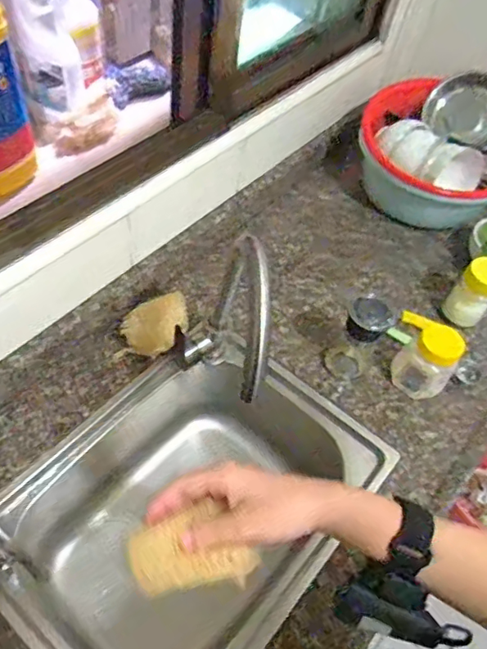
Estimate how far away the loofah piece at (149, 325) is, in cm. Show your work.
Opposite edges: (120, 335), (185, 301)
Real span ≈ 10.7 cm
Apparent span = sqrt((185 - 120)^2 + (335 - 301)^2) = 73 px
Focal length ≈ 510 px
Depth = focal length * real span / apparent span = 510 * 10.7 / 73 = 74.8 cm
